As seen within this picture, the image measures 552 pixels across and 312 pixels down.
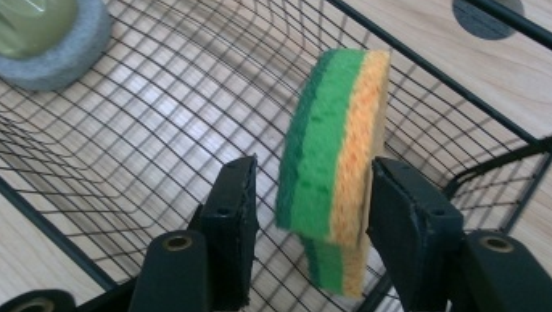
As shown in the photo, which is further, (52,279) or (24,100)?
(24,100)

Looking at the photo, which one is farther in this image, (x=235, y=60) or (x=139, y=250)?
(x=235, y=60)

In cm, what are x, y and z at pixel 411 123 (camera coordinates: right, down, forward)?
(8.4, -2.0, 21.6)

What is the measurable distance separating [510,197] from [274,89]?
15.8 cm

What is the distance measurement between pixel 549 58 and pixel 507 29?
33 millimetres

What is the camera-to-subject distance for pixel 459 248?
6.9 centimetres

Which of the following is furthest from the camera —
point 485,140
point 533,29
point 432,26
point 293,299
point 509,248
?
point 432,26

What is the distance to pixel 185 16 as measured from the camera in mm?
242

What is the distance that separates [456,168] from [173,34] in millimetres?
202

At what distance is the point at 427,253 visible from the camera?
0.070 metres

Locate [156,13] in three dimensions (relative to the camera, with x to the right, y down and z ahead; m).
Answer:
(-0.082, -0.098, 0.243)

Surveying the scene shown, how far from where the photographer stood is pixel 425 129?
0.702 feet

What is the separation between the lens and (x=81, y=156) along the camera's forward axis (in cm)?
21.6

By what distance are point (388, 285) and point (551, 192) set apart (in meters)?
0.116

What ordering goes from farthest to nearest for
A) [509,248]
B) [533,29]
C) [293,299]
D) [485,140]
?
[485,140], [293,299], [533,29], [509,248]

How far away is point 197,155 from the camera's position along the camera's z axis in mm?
216

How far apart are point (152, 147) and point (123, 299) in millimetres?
163

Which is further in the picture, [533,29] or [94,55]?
[94,55]

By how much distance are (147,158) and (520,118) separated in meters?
0.235

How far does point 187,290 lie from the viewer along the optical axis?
0.058 metres

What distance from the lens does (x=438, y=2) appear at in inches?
9.50

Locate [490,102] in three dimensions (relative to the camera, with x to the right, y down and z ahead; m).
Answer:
(0.138, -0.035, 0.221)

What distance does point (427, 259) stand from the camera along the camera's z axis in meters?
0.070
